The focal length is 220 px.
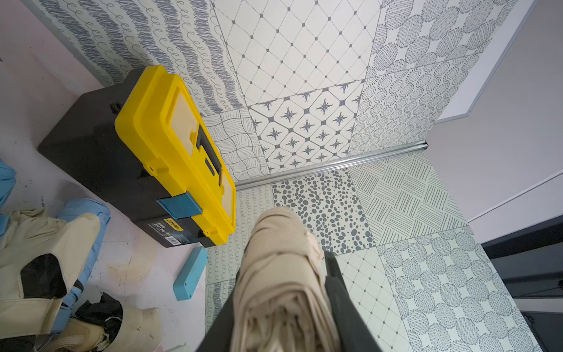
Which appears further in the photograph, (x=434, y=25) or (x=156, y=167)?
(x=434, y=25)

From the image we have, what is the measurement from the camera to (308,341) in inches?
2.47

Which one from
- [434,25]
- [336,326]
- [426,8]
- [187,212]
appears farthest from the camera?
[434,25]

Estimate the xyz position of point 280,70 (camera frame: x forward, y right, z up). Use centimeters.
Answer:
(53.3, -0.2, 24.6)

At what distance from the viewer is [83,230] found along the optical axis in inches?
9.58

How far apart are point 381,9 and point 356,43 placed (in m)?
0.08

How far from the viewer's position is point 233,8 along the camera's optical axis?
1.333 ft

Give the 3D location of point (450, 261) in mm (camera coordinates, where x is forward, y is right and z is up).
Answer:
(716, 566, -266)

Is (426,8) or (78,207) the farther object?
(426,8)

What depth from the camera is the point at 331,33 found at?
1.562 ft

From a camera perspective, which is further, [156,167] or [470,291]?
[470,291]

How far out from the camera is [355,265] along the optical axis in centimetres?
75.9

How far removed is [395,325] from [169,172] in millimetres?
754

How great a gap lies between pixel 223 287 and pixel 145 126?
66.7cm

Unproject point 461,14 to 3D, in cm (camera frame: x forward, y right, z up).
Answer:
(48.6, 42.1, 35.3)

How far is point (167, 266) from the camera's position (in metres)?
0.55

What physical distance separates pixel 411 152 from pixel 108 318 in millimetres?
1047

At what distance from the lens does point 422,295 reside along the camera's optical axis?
688mm

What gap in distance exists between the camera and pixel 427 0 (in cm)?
45.0

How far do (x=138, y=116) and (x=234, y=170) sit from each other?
580 millimetres

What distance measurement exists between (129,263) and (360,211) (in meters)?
0.73

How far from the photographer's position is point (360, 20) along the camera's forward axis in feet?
1.52

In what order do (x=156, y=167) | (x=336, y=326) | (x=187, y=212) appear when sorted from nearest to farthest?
(x=336, y=326) → (x=156, y=167) → (x=187, y=212)
